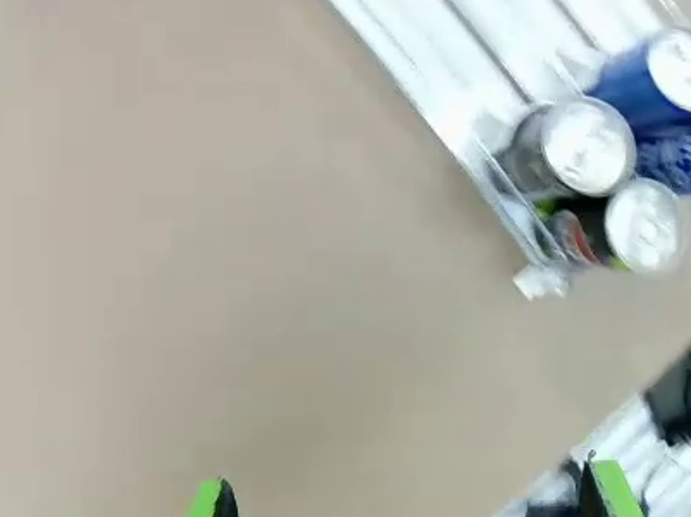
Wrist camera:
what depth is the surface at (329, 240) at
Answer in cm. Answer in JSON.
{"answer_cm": 43.0}
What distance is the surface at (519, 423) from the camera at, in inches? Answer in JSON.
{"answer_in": 17.6}
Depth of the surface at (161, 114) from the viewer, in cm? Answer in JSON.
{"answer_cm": 41.5}
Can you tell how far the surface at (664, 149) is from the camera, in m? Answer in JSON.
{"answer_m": 0.350}
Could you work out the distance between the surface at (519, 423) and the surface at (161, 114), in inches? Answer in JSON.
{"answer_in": 13.6}
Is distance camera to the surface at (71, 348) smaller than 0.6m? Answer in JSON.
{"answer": true}
